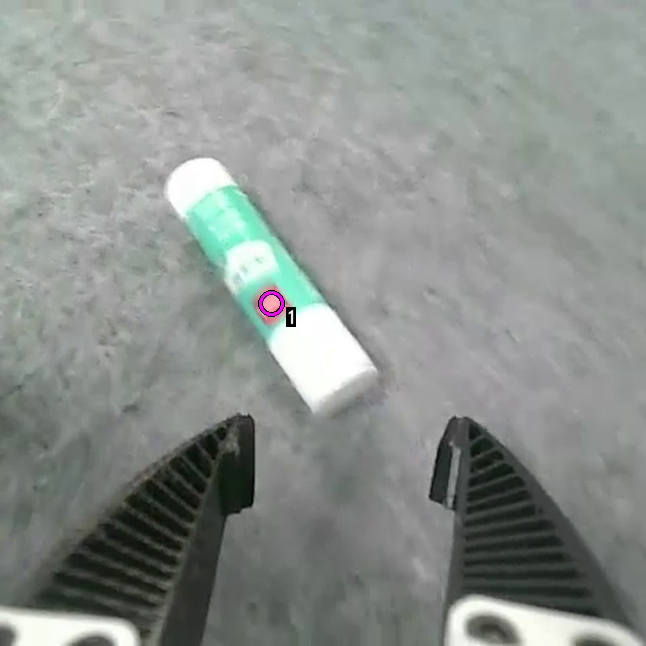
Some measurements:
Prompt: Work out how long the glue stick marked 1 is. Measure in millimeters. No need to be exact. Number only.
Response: 86

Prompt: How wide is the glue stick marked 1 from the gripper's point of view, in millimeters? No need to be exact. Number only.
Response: 20

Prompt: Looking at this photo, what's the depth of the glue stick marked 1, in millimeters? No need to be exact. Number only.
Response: 160

